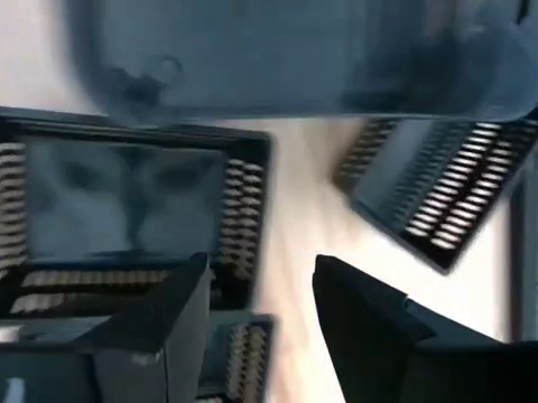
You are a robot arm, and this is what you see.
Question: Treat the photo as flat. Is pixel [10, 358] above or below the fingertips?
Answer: Below

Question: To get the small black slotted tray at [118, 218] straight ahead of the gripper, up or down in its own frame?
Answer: down

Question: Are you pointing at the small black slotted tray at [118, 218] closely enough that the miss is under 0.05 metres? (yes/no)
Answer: No

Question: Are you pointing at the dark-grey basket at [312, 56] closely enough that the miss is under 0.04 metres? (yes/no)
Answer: No

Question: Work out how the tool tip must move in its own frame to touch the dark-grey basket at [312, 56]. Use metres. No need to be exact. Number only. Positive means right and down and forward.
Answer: 0.05, -0.06, 0.18

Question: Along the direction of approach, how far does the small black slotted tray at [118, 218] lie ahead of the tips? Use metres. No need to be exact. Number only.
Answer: 0.13

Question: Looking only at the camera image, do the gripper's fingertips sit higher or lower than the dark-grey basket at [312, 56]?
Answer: Lower

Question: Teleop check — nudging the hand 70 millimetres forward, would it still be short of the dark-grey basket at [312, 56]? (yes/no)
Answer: Yes

